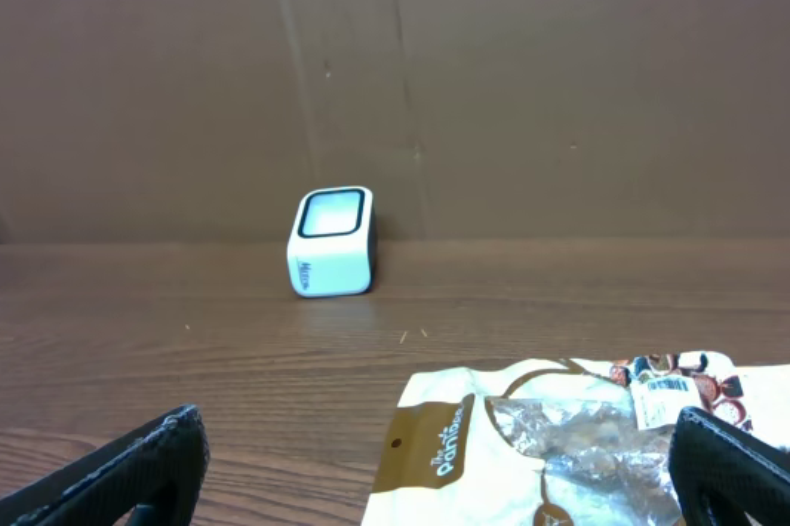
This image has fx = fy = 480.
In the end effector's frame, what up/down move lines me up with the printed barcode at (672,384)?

12.9 centimetres down.

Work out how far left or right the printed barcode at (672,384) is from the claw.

14.9 centimetres to the right.

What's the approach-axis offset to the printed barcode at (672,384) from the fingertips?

17.3 centimetres.

